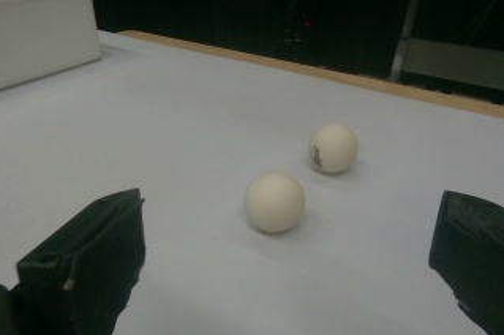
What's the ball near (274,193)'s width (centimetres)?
3.8 cm.
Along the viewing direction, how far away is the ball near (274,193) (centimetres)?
21.7 cm.
